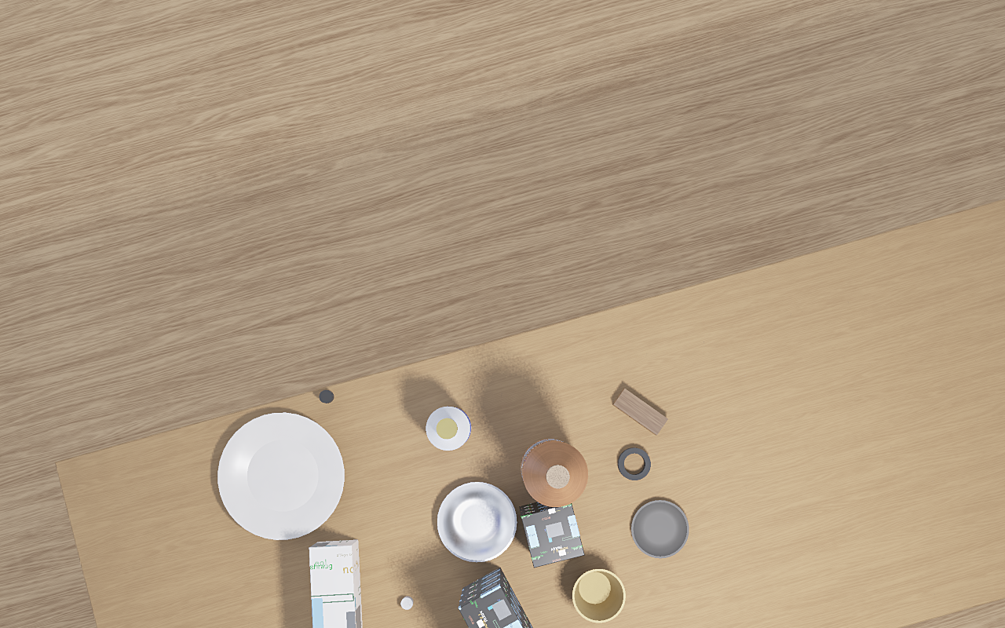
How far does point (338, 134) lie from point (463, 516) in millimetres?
1261

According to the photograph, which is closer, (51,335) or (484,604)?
(484,604)

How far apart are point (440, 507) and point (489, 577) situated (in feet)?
0.418

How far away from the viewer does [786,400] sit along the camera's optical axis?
84.12 inches

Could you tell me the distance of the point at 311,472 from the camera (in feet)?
6.970

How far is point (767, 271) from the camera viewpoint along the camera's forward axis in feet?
7.056

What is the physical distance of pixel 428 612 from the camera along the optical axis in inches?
83.22

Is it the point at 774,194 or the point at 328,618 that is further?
the point at 774,194

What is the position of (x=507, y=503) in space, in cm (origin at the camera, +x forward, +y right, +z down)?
(210.6, 0.8, 28.3)

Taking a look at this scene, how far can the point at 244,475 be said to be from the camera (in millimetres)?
2123

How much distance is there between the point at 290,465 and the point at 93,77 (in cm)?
138.8

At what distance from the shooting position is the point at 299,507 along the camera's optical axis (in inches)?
83.49

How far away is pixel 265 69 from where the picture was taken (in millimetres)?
3132

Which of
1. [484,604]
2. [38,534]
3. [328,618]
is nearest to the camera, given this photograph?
[484,604]

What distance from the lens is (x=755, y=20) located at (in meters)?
3.141

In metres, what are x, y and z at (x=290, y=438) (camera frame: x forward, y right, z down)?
(2.127, -0.320, 0.188)

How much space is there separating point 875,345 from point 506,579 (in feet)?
2.169

